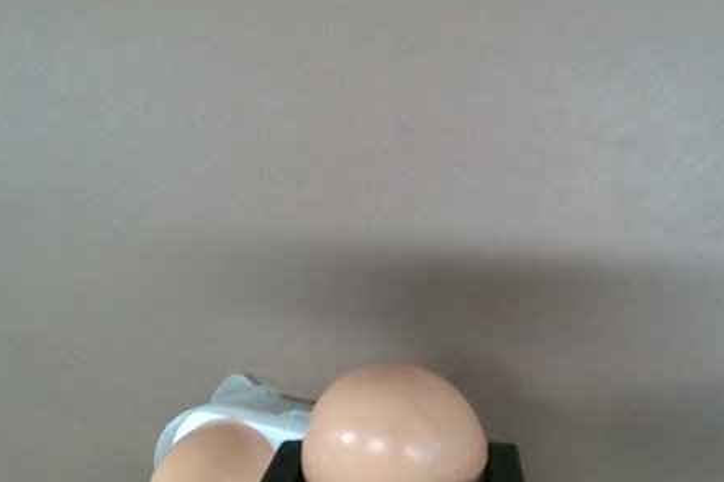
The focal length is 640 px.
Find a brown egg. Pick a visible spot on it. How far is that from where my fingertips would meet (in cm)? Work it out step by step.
Where the fingertips would meet: at (402, 479), depth ≈ 16.4 cm
Brown egg: at (395, 446), depth ≈ 12.9 cm
Forward = object depth - fingertip depth = 12.9 - 16.4 = -3.5 cm
Right of the fingertips ≈ 0.1 cm
Down from the fingertips ≈ -1.9 cm
Straight-line distance = √(forward² + right² + down²) = √((-3.5)² + 0.1² + (-1.9)²) = 4.0 cm
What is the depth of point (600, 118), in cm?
23.3
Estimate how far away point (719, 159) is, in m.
0.224
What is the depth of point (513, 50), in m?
0.239
